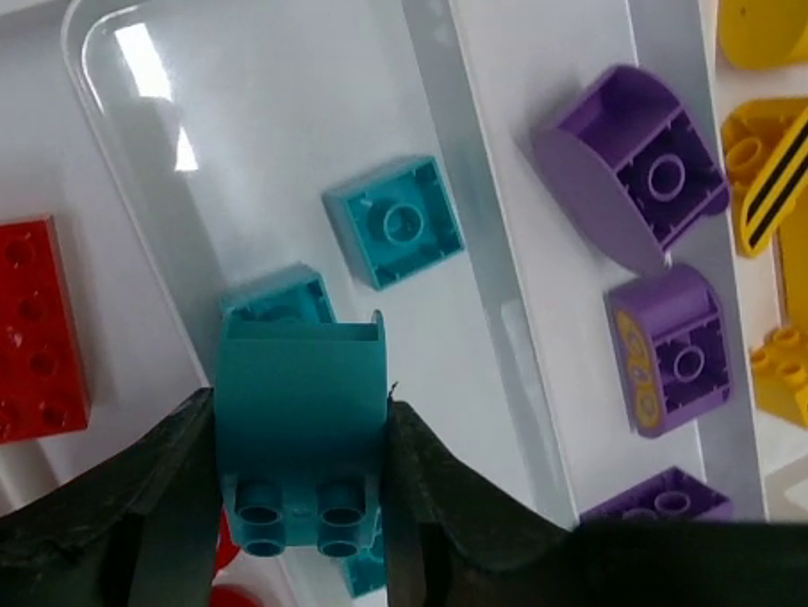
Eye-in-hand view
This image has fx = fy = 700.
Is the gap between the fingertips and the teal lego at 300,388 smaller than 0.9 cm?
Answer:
nope
